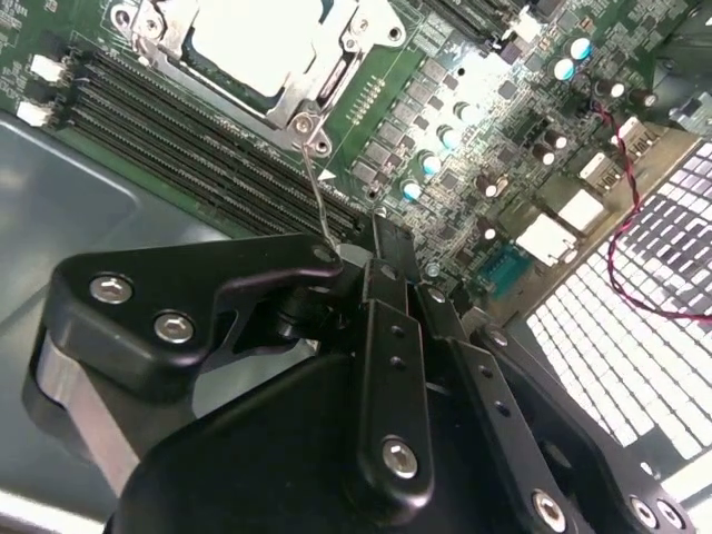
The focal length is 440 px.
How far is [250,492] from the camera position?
2.23 inches

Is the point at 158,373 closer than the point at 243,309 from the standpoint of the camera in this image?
Yes

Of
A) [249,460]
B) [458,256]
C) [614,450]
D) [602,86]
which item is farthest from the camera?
[458,256]

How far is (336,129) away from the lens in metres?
0.201

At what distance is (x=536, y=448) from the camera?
7.7 centimetres

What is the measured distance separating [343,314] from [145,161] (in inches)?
5.74

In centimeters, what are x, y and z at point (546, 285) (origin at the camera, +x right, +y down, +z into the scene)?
(9.0, 1.0, 20.4)

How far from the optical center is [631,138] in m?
0.189

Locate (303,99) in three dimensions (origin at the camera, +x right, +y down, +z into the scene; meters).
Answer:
(-0.022, -0.071, 0.189)

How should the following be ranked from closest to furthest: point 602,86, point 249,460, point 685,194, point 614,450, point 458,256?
point 249,460 < point 614,450 < point 685,194 < point 602,86 < point 458,256

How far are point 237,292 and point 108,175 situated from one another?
0.509 ft

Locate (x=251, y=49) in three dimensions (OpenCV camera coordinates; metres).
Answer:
(-0.042, -0.087, 0.178)

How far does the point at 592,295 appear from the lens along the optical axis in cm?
17.9

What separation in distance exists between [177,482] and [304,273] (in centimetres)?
5.6

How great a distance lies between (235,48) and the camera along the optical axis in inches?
6.99

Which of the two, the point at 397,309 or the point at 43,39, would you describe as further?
the point at 43,39

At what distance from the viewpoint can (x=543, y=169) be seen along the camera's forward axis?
0.211 meters

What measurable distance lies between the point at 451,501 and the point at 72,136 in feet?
0.711

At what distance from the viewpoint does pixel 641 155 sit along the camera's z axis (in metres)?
0.192

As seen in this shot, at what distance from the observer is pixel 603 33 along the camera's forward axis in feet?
0.604

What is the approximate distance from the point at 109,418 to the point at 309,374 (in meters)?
0.032

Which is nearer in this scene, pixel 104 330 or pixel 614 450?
pixel 104 330

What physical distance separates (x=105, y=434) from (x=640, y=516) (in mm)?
90
